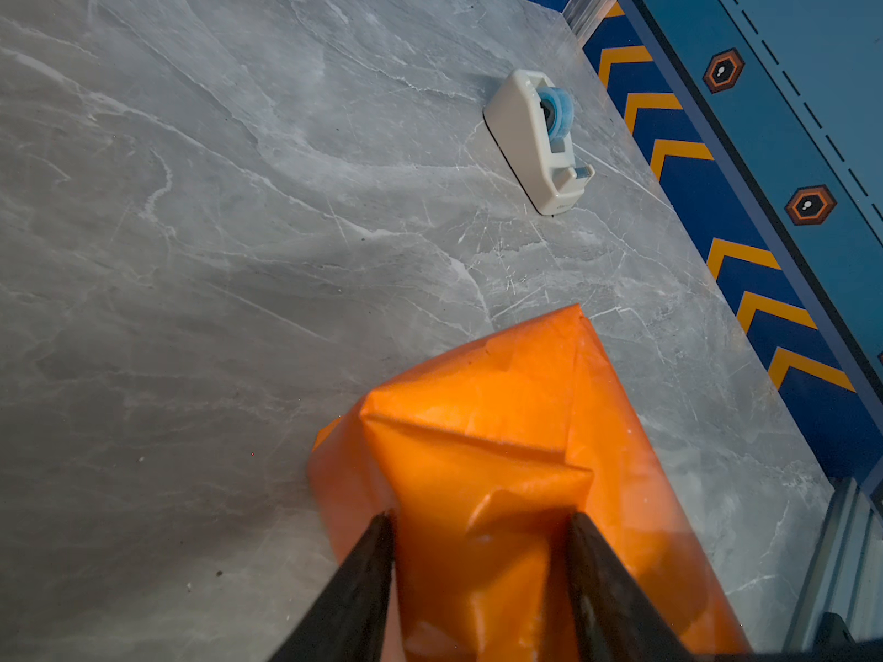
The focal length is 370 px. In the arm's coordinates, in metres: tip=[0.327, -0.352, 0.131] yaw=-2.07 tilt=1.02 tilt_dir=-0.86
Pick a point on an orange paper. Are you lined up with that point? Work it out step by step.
Orange paper: at (499, 439)
Where the gripper would land, going straight down: (477, 539)
Offset right in the image ≈ -0.002 m
Offset up in the image ≈ 0.021 m
Image right, in the arm's axes = (cos(yaw), sin(yaw)) = (cos(-2.07), sin(-2.07)) = (-0.479, -0.878)
Image up, in the arm's axes = (-sin(yaw), cos(yaw)) = (0.878, -0.479)
Move = offset right × image right + offset up × image up = -0.002 × (-0.479, -0.878) + 0.021 × (0.878, -0.479) = (0.019, -0.008) m
New position = tip + move = (0.327, -0.352) + (0.019, -0.008) = (0.346, -0.360) m
Length of the move = √(0.019² + (-0.008)²) = 0.021 m
Lined up (within 0.02 m)? 0.021 ≥ 0.02, so no
